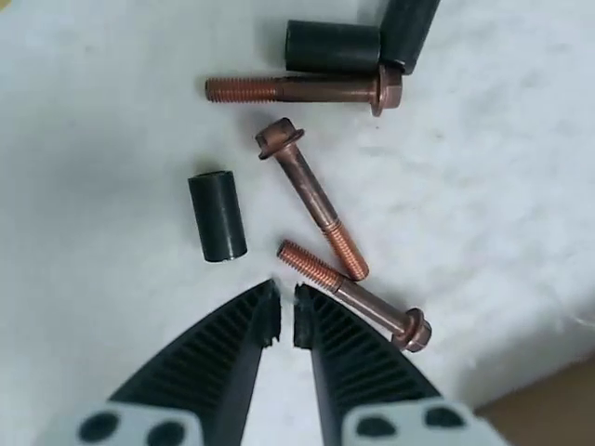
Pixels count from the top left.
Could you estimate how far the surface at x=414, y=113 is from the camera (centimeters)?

Measured from the camera, the surface at x=414, y=113 is 17.1cm away.

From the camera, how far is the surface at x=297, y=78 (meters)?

The surface at x=297, y=78 lies at roughly 0.158m from the camera.

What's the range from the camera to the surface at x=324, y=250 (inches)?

The surface at x=324, y=250 appears at a camera distance of 7.1in.

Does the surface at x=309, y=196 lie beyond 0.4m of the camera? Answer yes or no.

no

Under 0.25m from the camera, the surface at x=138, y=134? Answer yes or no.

yes

